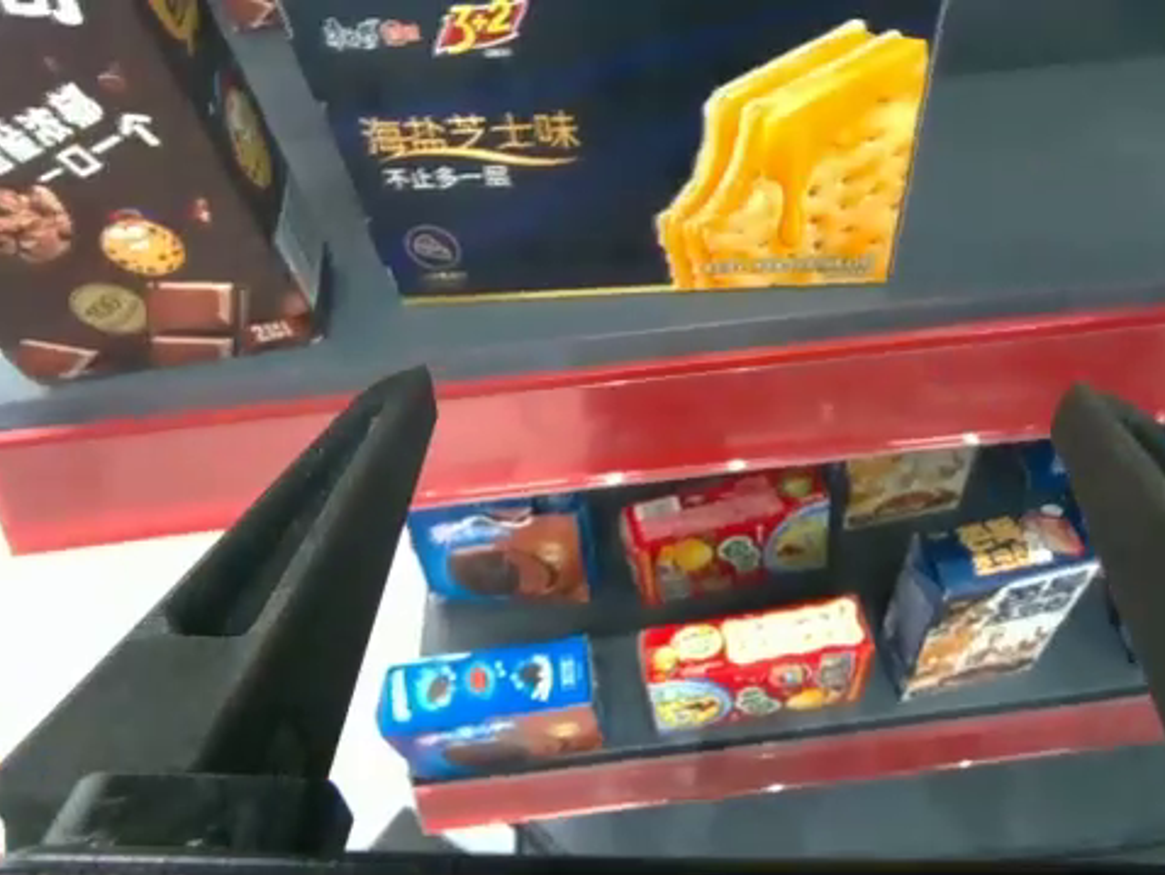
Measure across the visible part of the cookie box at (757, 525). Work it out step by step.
Real size ≈ 14.6 cm
Opposite edges: (628, 555), (827, 510)
Size in pixels = √((827 - 628)² + (555 - 510)²) = 204 px
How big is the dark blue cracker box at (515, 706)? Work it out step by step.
Real size ≈ 13.3 cm
Opposite edges: (378, 726), (593, 696)
Size in pixels = √((593 - 378)² + (726 - 696)²) = 217 px
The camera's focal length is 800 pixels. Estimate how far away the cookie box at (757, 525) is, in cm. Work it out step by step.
Depth = focal length × real size / size in pixels = 800 × 14.6 / 204 = 57.3 cm
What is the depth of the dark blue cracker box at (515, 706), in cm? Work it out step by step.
Depth = focal length × real size / size in pixels = 800 × 13.3 / 217 = 49.0 cm
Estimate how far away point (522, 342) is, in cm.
24.2
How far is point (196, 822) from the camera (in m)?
0.063
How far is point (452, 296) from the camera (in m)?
0.256
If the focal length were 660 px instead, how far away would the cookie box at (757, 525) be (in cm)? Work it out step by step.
Depth = focal length × real size / size in pixels = 660 × 14.6 / 204 = 47.2 cm
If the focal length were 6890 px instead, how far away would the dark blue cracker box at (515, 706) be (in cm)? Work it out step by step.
Depth = focal length × real size / size in pixels = 6890 × 13.3 / 217 = 422.3 cm
